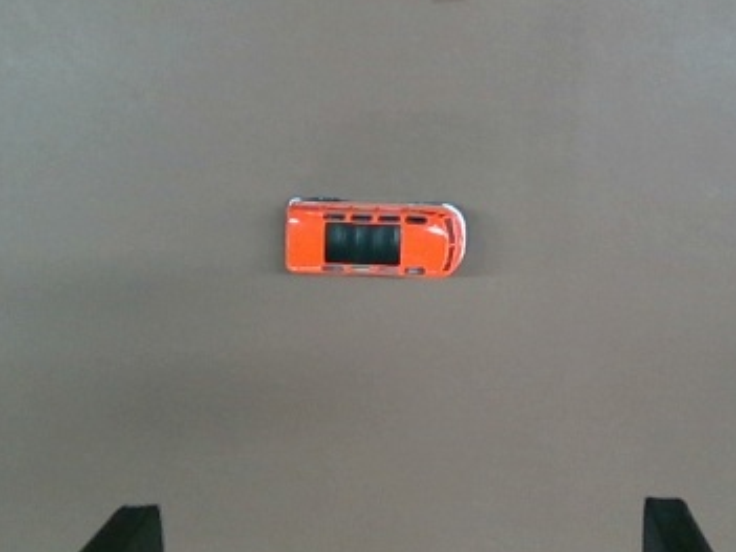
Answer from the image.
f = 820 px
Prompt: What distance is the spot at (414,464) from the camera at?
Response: 623 millimetres.

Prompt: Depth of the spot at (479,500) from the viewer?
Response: 625 millimetres.

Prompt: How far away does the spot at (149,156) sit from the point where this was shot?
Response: 593 millimetres.

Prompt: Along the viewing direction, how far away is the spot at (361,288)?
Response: 599 millimetres.

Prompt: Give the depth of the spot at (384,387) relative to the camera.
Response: 613 millimetres.

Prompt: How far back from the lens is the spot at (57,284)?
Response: 619 millimetres.

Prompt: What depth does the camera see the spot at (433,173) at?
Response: 576 millimetres.

